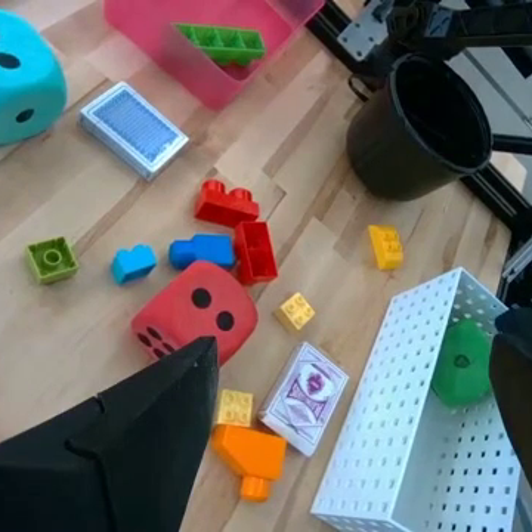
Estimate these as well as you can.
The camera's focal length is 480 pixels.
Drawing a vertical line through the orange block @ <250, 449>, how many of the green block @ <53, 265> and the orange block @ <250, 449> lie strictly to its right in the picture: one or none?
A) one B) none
B) none
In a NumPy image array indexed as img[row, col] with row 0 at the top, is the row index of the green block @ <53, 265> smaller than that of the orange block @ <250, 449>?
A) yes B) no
A) yes
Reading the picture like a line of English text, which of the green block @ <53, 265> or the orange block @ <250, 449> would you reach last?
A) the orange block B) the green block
A) the orange block
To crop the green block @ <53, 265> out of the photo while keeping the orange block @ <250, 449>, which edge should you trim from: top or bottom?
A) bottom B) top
B) top
